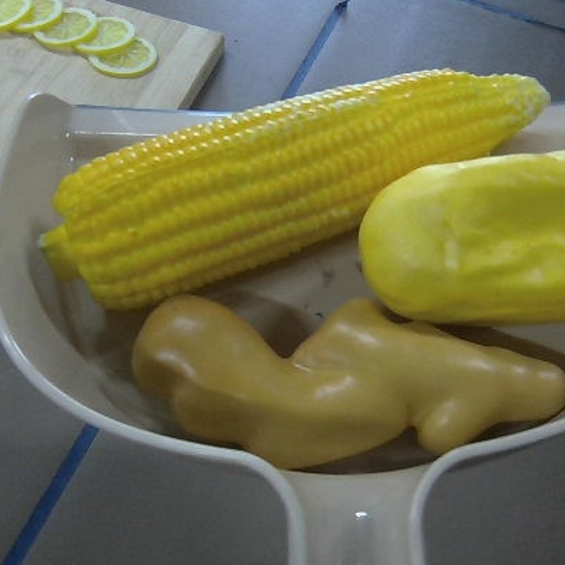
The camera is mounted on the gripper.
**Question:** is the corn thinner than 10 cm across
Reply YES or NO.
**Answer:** YES

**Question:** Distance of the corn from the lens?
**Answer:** 20.0 cm

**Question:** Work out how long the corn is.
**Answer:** 17.7 cm

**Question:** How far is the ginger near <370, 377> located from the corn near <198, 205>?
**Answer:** 7.4 cm

